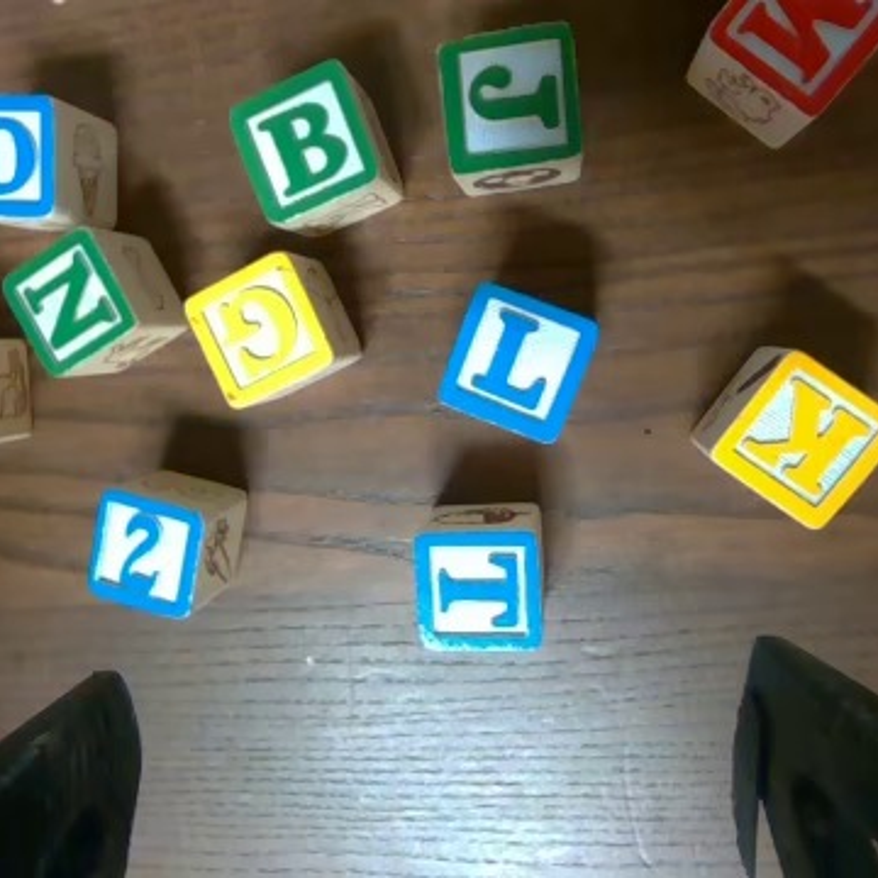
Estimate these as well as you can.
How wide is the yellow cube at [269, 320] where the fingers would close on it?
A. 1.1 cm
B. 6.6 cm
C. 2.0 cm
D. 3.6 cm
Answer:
D. 3.6 cm
